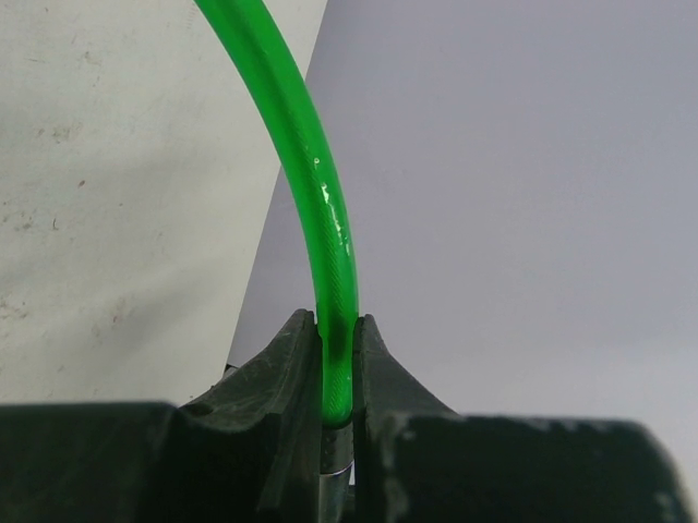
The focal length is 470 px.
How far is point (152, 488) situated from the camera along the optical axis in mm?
31

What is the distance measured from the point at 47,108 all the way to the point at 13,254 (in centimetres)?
8.2

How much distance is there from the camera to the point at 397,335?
2.198 feet

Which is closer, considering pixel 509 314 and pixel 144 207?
pixel 144 207

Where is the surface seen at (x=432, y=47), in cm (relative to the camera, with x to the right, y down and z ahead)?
(9.9, -25.4, 56.1)

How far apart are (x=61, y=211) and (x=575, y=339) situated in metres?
0.591

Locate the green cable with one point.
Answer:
(324, 207)

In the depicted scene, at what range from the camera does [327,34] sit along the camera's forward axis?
579 millimetres

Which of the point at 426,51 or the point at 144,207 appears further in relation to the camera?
the point at 426,51

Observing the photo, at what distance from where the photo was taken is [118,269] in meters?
0.355

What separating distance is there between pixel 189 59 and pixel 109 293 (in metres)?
0.182

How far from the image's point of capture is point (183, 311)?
48.9cm

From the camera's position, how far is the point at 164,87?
12.66 inches

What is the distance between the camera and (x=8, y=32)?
0.210 meters

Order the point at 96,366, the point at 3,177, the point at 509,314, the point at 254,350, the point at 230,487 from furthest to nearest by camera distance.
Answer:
the point at 254,350 > the point at 509,314 > the point at 96,366 > the point at 3,177 > the point at 230,487

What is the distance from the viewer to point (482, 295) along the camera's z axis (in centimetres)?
62.6

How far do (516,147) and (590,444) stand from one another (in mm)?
587

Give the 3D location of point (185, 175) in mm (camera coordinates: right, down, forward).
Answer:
(-135, -71, 392)
